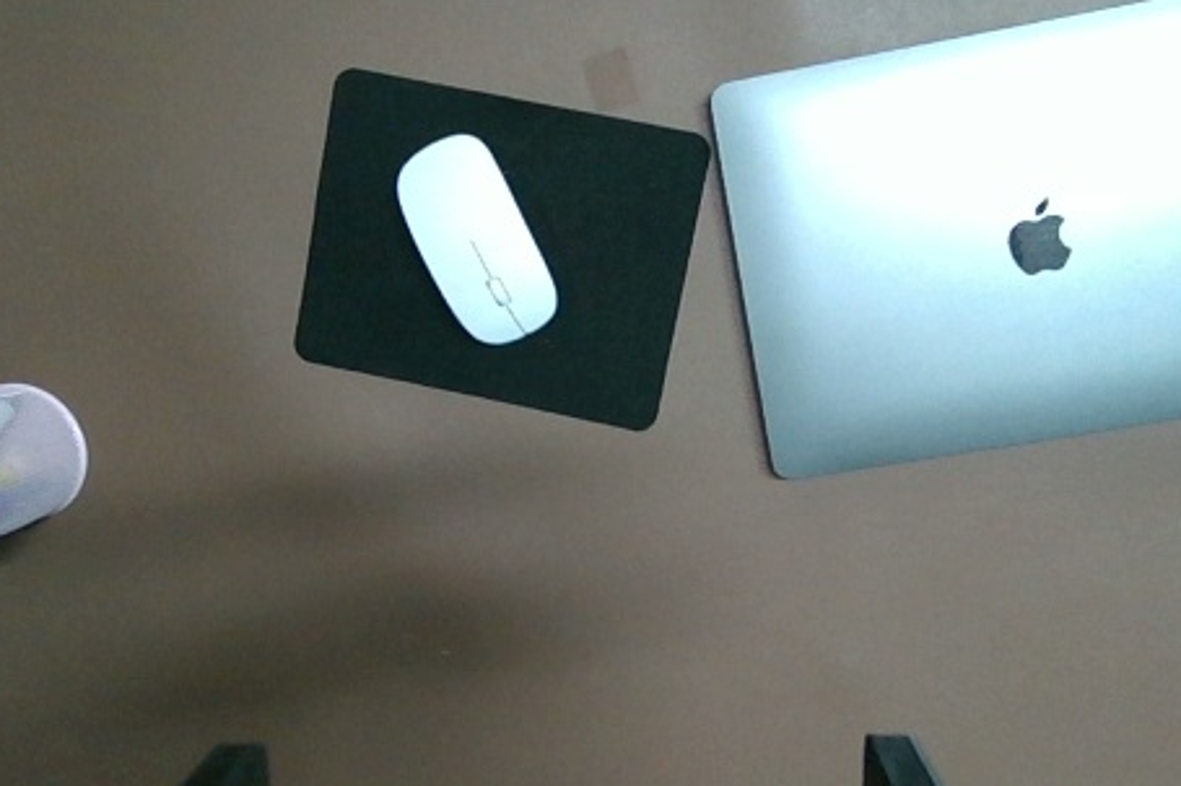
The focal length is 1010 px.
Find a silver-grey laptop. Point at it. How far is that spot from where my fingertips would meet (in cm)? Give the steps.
Where the fingertips would meet: pixel (573, 762), depth ≈ 16.4 cm
Silver-grey laptop: pixel (1070, 226), depth ≈ 50.9 cm
Ahead = object depth - fingertip depth = 50.9 - 16.4 = 34.5 cm
Right of the fingertips ≈ 23.1 cm
Down from the fingertips ≈ -14.1 cm
Distance = √(ahead² + right² + down²) = √(34.5² + 23.1² + (-14.1)²) = 43.8 cm
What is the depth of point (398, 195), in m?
0.527
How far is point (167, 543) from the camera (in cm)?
58.5
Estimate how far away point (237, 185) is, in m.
0.552
